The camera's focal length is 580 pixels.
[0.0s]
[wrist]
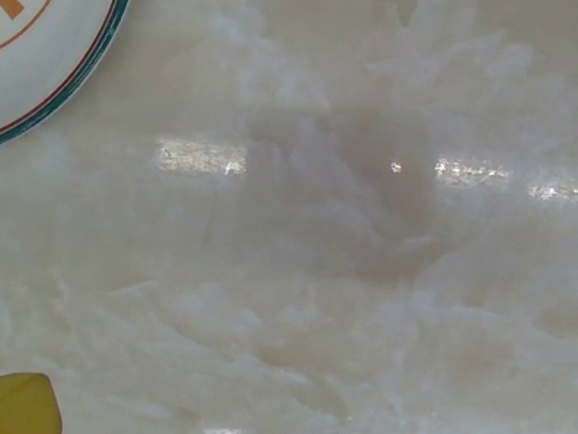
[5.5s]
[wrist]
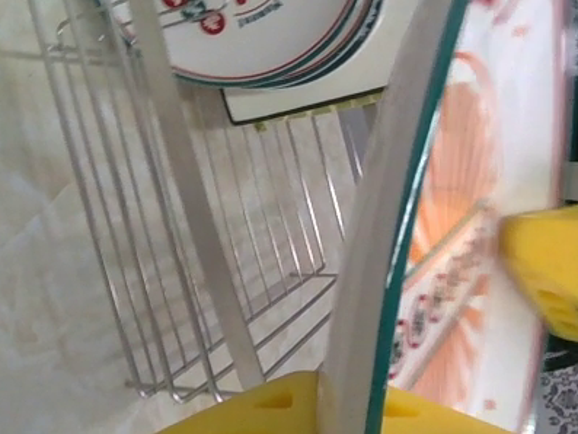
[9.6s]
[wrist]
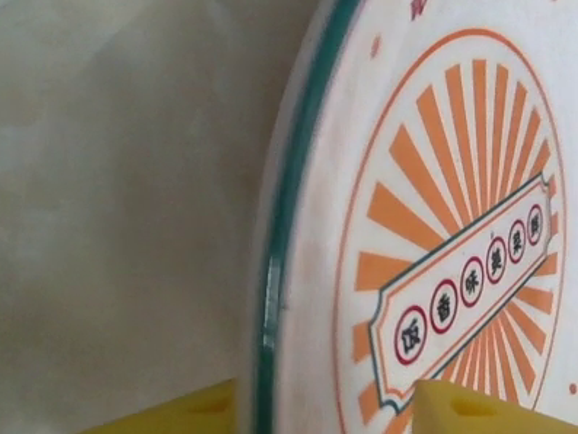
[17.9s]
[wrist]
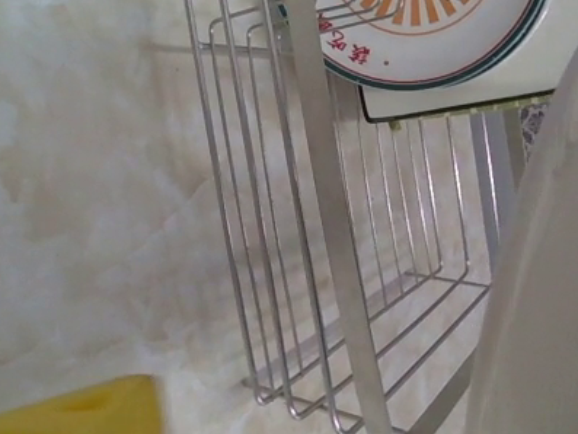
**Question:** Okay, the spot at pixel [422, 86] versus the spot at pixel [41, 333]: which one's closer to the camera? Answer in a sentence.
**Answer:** Of the spot at pixel [41, 333] and the spot at pixel [422, 86], the one nearer the lens is the spot at pixel [41, 333].

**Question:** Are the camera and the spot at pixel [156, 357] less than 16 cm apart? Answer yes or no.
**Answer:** no

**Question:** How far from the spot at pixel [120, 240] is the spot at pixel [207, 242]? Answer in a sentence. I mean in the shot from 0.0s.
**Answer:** distance from the spot at pixel [207, 242] to the spot at pixel [120, 240] is roughly 3.9 cm

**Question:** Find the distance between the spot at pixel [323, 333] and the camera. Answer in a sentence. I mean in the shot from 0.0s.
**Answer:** Measured from the camera, the spot at pixel [323, 333] is 26.3 cm away.

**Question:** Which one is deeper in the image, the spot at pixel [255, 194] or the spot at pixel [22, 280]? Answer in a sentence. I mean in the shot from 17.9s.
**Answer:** When the spot at pixel [22, 280] and the spot at pixel [255, 194] are compared by camera distance, the farther is the spot at pixel [255, 194].

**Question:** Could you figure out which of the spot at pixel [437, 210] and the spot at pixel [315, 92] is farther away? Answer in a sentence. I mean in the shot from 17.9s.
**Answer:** Measured from the camera, the farther of the spot at pixel [437, 210] and the spot at pixel [315, 92] is the spot at pixel [437, 210].

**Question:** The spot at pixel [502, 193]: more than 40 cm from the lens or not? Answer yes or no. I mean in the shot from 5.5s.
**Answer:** no

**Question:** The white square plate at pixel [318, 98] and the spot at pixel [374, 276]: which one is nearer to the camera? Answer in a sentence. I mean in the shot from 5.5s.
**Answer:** Between the white square plate at pixel [318, 98] and the spot at pixel [374, 276], the one that comes first in depth is the spot at pixel [374, 276].

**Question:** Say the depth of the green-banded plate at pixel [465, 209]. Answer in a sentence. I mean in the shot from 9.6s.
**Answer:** In camera coordinates, the green-banded plate at pixel [465, 209] has a depth of 12.1 cm.

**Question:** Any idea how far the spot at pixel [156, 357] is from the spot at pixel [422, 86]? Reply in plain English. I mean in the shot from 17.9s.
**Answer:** Straight-line distance, the spot at pixel [156, 357] to the spot at pixel [422, 86]: 23.2 cm.

